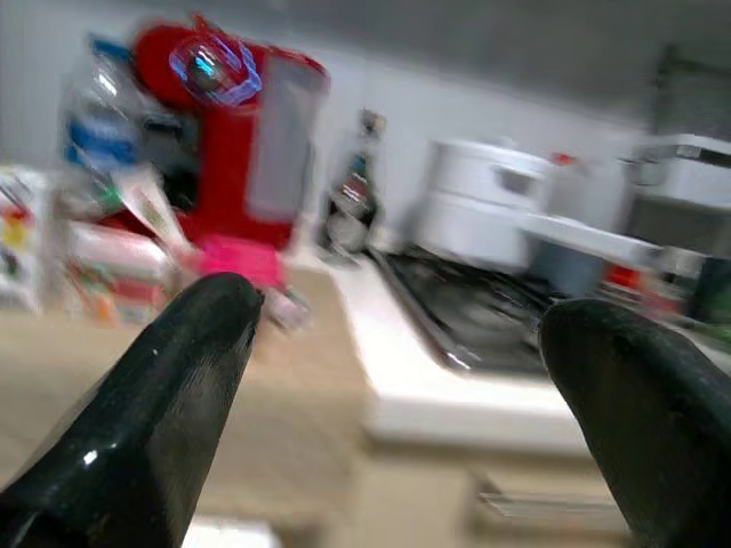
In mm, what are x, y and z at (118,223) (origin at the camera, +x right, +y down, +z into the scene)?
(-167, -31, 316)

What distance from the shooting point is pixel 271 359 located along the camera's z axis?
0.340 metres

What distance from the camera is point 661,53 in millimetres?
847

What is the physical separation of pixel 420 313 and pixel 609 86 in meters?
0.655

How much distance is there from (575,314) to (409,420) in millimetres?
267

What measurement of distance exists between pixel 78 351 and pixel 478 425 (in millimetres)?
281

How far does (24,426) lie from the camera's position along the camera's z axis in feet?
0.922

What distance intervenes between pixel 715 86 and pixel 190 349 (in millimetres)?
1127

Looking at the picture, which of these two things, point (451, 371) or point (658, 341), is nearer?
point (658, 341)

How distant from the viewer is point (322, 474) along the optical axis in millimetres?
318

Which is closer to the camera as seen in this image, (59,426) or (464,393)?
(59,426)

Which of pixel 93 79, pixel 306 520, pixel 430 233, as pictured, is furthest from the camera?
pixel 430 233

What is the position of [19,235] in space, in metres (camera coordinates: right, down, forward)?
(-0.231, -0.022, 0.311)

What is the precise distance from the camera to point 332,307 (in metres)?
0.481

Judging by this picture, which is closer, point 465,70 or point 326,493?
point 326,493

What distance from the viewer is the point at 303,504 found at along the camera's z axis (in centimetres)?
31.7

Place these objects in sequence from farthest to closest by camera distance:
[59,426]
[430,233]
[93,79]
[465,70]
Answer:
[465,70] > [430,233] > [93,79] > [59,426]

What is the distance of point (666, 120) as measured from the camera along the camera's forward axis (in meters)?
0.878

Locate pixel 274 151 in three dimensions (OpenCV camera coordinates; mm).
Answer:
(-114, -152, 598)

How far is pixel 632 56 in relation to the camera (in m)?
0.842

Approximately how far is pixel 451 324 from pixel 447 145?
1.044 ft

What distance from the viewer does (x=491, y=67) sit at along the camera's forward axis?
2.695 feet

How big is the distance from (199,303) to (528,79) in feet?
2.930
